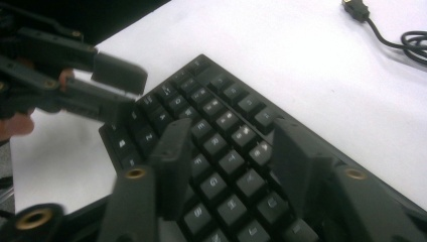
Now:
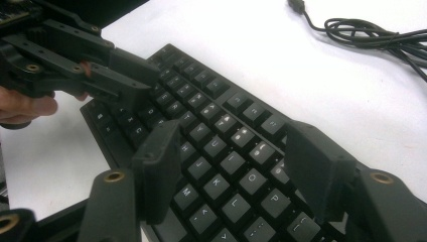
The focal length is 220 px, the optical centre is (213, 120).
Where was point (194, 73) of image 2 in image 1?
[237, 96]
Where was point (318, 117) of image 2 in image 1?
[404, 168]
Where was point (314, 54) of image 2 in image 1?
[387, 78]
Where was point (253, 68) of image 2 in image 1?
[306, 90]
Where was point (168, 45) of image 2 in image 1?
[201, 56]
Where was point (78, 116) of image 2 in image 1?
[97, 136]
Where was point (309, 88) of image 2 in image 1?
[385, 124]
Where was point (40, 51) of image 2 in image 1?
moved
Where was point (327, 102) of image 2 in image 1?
[414, 147]
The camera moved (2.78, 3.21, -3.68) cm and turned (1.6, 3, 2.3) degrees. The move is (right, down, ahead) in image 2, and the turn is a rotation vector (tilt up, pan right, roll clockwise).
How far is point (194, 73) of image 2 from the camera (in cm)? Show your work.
Same point in image 1: (237, 96)
Lens distortion: small
With the camera's turn undone = (237, 96) rotated by (-1.6, -3, -2.3) degrees = (225, 102)
Disparity in x = 225 - 194 = 31 px
Pixels from centre = 225 - 213 = 12 px
Depth = (focal length · move right - pixels from centre · move ahead) / disparity = (220 · 2.78 - 12 · (-3.68)) / 31 = (611.6 - (-44.16)) / 31 = 655.76 / 31 = 21.2 cm
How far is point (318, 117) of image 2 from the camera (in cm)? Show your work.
Same point in image 1: (404, 168)
Lens distortion: small
With the camera's turn undone = (404, 168) rotated by (-1.6, -3, -2.3) degrees = (387, 165)
Disparity in x = 387 - 318 = 69 px
Pixels from centre = 387 - 213 = 174 px
Depth = (focal length · move right - pixels from centre · move ahead) / disparity = (220 · 2.78 - 174 · (-3.68)) / 69 = (611.6 - (-640.32)) / 69 = 1251.92 / 69 = 18.1 cm
